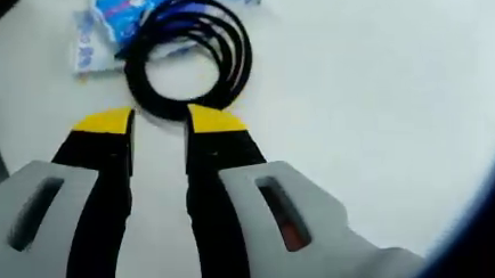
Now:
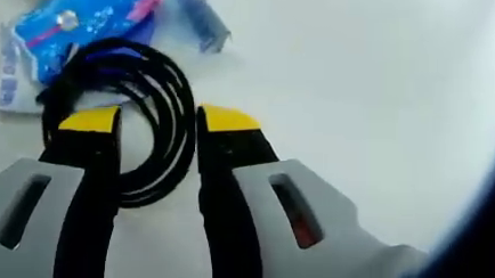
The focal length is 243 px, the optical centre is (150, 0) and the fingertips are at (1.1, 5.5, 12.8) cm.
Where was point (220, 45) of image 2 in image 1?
out of view
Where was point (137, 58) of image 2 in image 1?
[201, 13]
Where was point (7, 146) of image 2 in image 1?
[86, 102]
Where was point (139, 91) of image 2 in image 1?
[204, 36]
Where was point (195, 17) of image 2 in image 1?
out of view
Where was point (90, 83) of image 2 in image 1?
[162, 37]
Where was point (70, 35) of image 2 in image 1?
[138, 7]
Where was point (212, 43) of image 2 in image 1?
out of view
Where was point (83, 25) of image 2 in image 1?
out of view
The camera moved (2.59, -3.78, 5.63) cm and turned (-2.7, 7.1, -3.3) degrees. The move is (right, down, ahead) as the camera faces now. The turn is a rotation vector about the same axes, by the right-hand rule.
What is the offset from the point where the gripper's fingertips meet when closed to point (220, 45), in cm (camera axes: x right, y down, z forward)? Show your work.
In image 1: out of view, so can't triangulate
Depth by eye: about 15.7 cm
Right of the camera: about 4.7 cm
Down from the camera: about 3.0 cm
Offset = (right, down, depth) - fingertips = (4.7, 3.0, 15.7) - (1.1, 5.5, 12.8) = (3.6, -2.5, 2.9) cm
Would closing now pinch that exact spot? no
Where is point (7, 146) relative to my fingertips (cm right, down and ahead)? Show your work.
In image 1: (86, 102)
Lens distortion: too large to triangulate
Depth by eye: about 15.0 cm
Right of the camera: about -12.1 cm
Down from the camera: about 12.4 cm
Offset = (right, down, depth) - fingertips = (-12.1, 12.4, 15.0) - (1.1, 5.5, 12.8) = (-13.2, 6.9, 2.2) cm
Would closing now pinch that exact spot? no
